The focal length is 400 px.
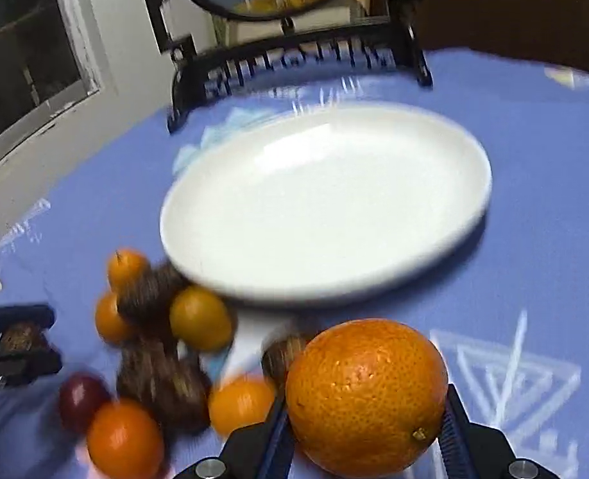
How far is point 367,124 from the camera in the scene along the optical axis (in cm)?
37.6

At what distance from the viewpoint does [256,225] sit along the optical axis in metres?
0.311

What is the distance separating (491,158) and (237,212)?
231 millimetres

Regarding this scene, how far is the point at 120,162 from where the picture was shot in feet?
1.746

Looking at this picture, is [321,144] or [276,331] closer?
[276,331]

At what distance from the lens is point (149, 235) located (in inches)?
14.03

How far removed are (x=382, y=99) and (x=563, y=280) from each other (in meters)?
0.356

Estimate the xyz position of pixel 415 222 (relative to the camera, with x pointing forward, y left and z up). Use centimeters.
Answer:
(26.9, -8.4, 1.3)

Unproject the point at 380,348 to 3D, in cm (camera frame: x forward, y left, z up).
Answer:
(9.3, -2.1, -2.7)

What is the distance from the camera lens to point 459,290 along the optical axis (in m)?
0.222

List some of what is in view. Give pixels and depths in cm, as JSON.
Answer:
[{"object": "empty white oval plate", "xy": [325, 198], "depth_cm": 31.7}]

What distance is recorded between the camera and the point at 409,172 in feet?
1.049

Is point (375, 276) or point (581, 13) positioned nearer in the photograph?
point (375, 276)

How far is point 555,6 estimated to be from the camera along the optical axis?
800 mm

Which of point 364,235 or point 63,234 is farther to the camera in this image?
point 63,234

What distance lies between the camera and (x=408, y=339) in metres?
0.096

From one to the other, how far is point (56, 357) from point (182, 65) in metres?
0.514

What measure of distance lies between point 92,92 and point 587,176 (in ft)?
5.146
